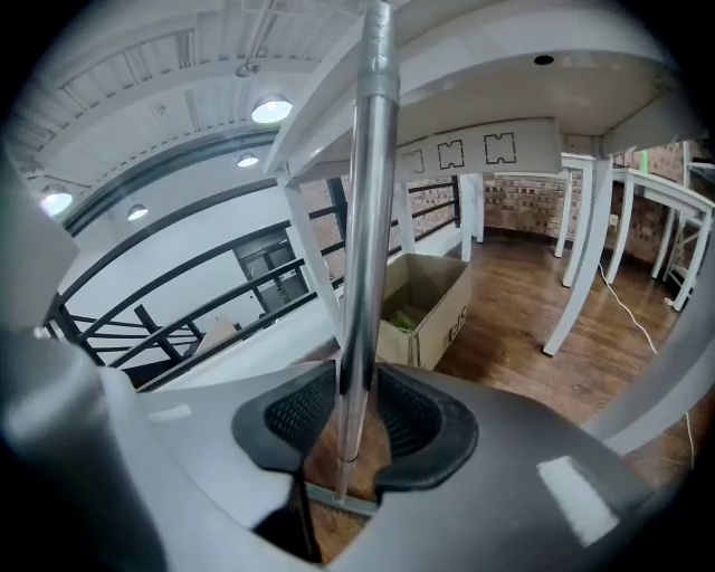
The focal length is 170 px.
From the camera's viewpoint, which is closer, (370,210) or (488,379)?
(370,210)

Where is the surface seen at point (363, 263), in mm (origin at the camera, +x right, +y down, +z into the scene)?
(3, -10, 79)

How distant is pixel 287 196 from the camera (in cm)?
43.4

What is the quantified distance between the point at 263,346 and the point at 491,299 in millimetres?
1127

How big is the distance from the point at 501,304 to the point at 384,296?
1.939 ft

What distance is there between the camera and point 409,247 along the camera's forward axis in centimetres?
80.5

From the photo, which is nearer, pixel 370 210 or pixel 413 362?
pixel 370 210

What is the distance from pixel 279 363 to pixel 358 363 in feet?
2.463

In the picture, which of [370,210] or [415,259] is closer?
[370,210]

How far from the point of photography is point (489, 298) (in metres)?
0.741

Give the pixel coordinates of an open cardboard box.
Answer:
[430,308]

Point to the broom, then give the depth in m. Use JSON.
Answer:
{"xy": [363, 222], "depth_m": 0.075}

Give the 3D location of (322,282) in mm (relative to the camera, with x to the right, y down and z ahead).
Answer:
(-123, -9, 575)

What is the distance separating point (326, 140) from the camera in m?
0.203

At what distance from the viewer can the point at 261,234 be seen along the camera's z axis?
23.91 inches

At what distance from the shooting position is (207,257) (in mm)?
502

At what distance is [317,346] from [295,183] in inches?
26.33

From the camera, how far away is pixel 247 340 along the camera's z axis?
2.309ft

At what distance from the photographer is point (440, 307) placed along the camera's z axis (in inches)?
18.08
